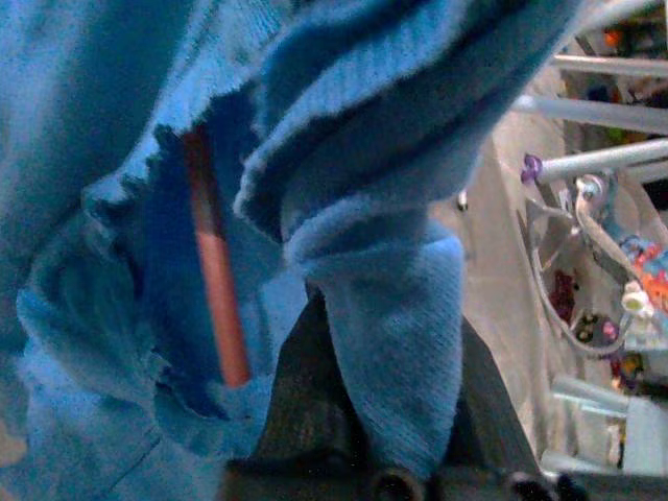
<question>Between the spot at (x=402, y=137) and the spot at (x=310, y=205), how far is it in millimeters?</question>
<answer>16 mm</answer>
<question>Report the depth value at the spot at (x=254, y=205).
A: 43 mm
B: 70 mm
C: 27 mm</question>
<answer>B</answer>
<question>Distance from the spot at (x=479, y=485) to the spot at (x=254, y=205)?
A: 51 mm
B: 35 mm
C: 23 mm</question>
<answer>A</answer>
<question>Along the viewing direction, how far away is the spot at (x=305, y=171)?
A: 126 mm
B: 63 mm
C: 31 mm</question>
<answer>B</answer>
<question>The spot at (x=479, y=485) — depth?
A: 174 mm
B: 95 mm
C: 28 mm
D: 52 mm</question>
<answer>D</answer>
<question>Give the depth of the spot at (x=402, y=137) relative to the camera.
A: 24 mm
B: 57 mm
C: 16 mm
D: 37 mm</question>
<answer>B</answer>
